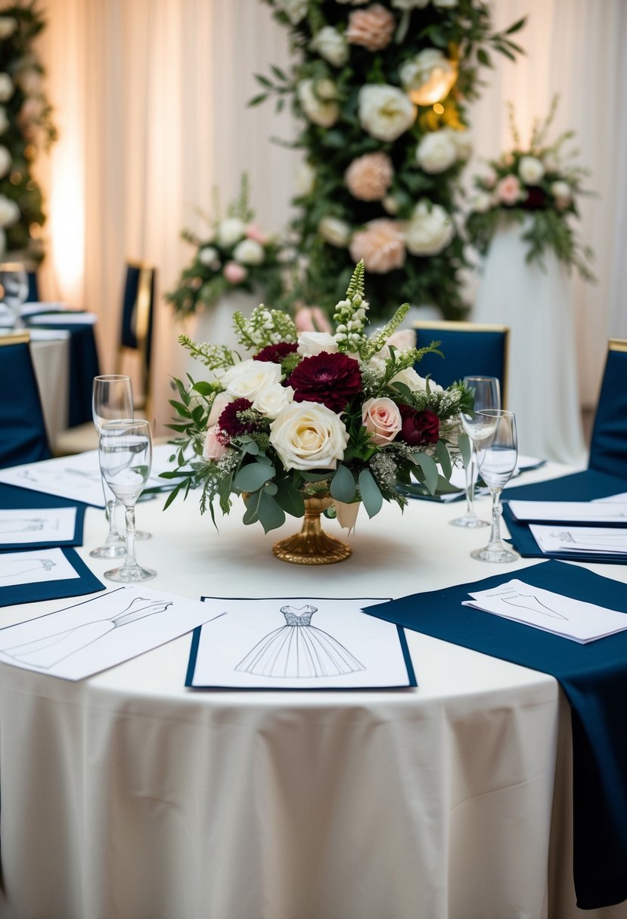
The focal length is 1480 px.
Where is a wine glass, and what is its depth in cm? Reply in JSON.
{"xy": [111, 411], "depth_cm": 197.6}
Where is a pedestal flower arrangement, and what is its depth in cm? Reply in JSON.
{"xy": [312, 425], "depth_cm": 171.3}
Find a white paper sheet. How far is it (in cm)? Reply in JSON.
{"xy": [297, 645], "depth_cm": 160.2}
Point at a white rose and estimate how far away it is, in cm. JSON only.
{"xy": [309, 437], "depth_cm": 170.8}
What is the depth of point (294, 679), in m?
1.52
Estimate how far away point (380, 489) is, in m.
1.76
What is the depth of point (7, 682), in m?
1.58
